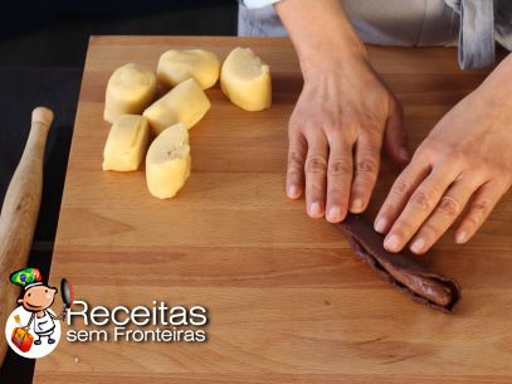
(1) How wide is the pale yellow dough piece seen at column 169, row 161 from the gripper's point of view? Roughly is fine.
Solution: around 4 centimeters
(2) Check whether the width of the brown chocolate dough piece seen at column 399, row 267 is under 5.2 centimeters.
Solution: yes
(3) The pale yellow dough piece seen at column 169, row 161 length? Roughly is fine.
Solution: around 7 centimeters
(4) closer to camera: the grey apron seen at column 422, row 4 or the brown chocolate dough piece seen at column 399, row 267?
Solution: the brown chocolate dough piece
